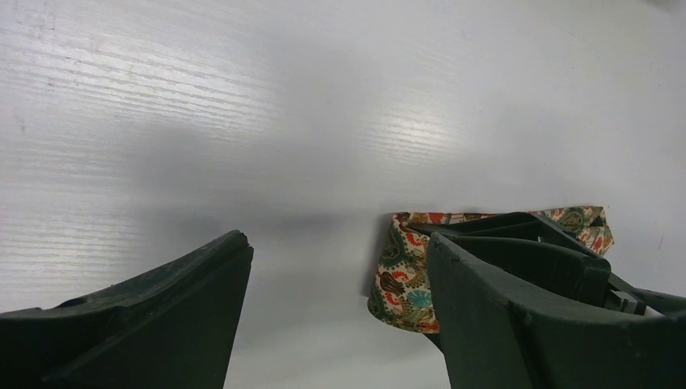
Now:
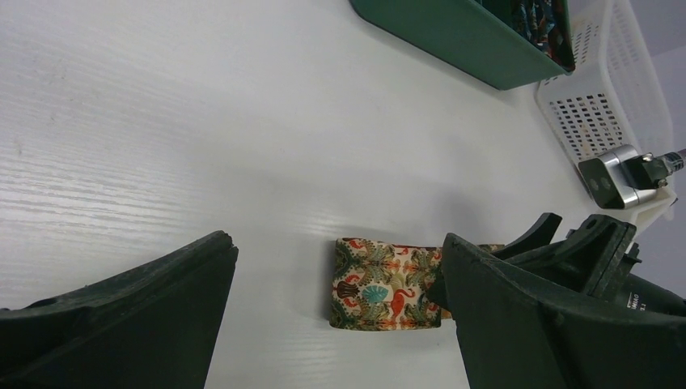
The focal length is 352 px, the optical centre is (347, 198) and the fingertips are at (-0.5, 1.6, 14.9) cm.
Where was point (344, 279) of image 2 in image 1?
[391, 271]
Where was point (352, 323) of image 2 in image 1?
[390, 320]
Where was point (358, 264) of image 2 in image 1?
[410, 263]
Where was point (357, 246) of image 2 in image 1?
[415, 243]
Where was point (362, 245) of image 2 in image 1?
[421, 243]
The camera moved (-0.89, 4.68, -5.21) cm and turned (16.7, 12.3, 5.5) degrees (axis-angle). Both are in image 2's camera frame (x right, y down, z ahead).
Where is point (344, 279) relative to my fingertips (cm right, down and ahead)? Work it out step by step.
Match in image 1: (391, 271)
Lens distortion: small
Without the rotation = (391, 271) rotated by (-16.7, -12.3, -5.5) degrees = (328, 386)
Shift in y = 386 - 279 = 107 px
Pixels from centre = 386 - 198 = 188 px
Depth = (focal length * move down - pixels from centre * move ahead) / shift = (352 * 4.68 - 188 * (-5.21)) / 107 = (1647.36 - (-979.48)) / 107 = 2626.84 / 107 = 24.5 cm
Right of the camera = (x - centre x) * depth / focal length = (344 - 347) * 24.5 / 352 = -0.2 cm
Down from the camera = (y - centre y) * depth / focal length = (279 - 198) * 24.5 / 352 = 5.6 cm
From the fingertips = (right, down, depth) - fingertips = (-0.2, 5.6, 24.5) - (-0.5, 1.6, 14.9) = (0.3, 4.0, 9.6) cm
If I closed now, would that point be between the fingertips? no
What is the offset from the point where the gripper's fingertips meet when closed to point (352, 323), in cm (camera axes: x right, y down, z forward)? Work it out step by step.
Match in image 1: (390, 320)
Lens distortion: small
Without the rotation = (390, 320) rotated by (-16.7, -12.3, -5.5) degrees = (333, 449)
Shift in y = 449 - 323 = 126 px
Pixels from centre = 449 - 198 = 251 px
Depth = (focal length * move down - pixels from centre * move ahead) / shift = (352 * 4.68 - 251 * (-5.21)) / 126 = (1647.36 - (-1307.71)) / 126 = 2955.07 / 126 = 23.5 cm
Right of the camera = (x - centre x) * depth / focal length = (352 - 347) * 23.5 / 352 = 0.3 cm
Down from the camera = (y - centre y) * depth / focal length = (323 - 198) * 23.5 / 352 = 8.3 cm
From the fingertips = (right, down, depth) - fingertips = (0.3, 8.3, 23.5) - (-0.5, 1.6, 14.9) = (0.8, 6.7, 8.6) cm
If I closed now, would that point be between the fingertips? no
